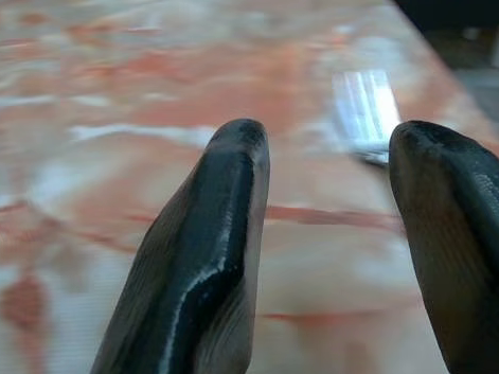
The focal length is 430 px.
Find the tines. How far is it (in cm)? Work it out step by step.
Location: (369, 109)
Edge pixels: (340, 124), (396, 110)
Size in the image = sqrt((396 - 340)^2 + (124 - 110)^2) = 58 px
Physical size ≈ 2.9 cm
Distance = focal length * physical size / size in the image = 430 * 2.9 / 58 = 21.5 cm
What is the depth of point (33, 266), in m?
0.145
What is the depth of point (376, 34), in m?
0.272
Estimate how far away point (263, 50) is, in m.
0.262
